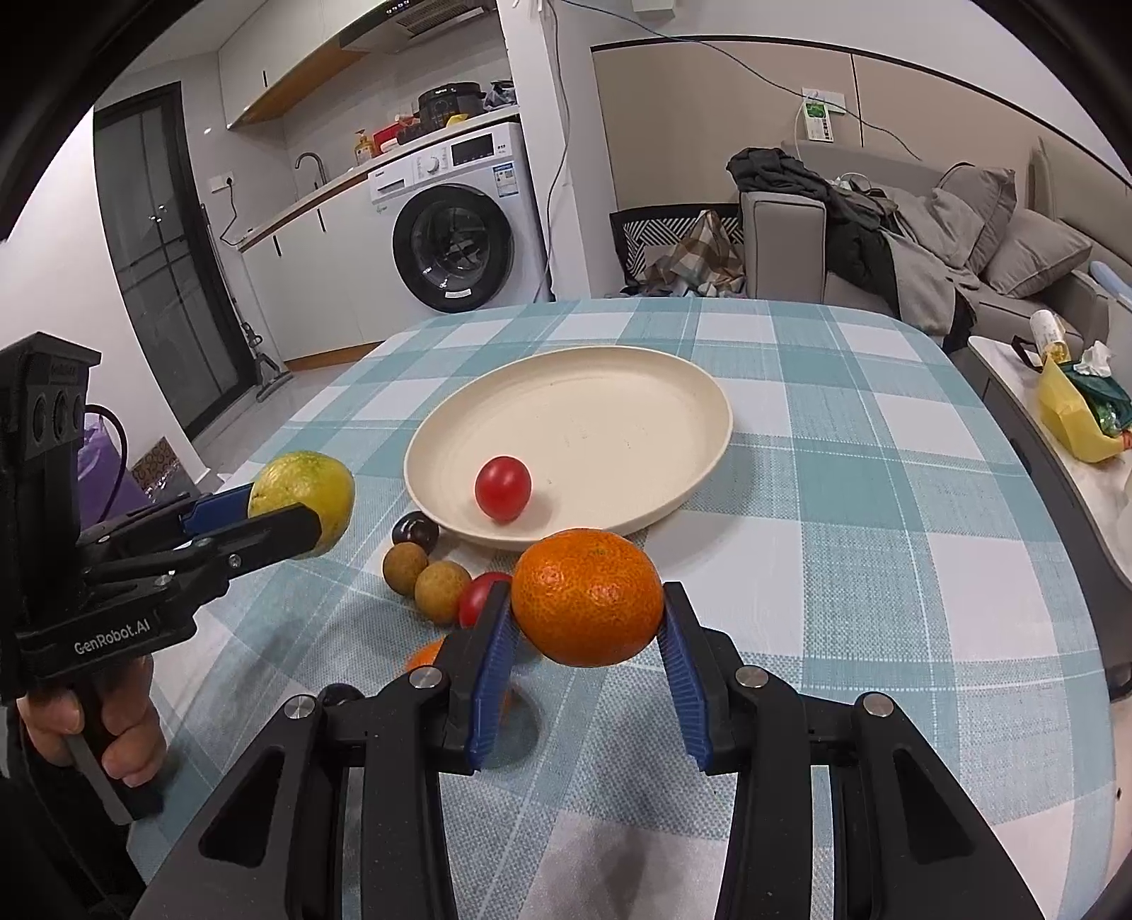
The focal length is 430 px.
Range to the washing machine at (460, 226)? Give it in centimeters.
169.5

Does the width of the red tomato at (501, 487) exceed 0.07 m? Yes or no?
no

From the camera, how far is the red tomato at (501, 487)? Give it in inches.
8.5

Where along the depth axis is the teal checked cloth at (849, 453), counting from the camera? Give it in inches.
9.3

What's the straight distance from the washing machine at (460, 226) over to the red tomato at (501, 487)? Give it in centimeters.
199.2

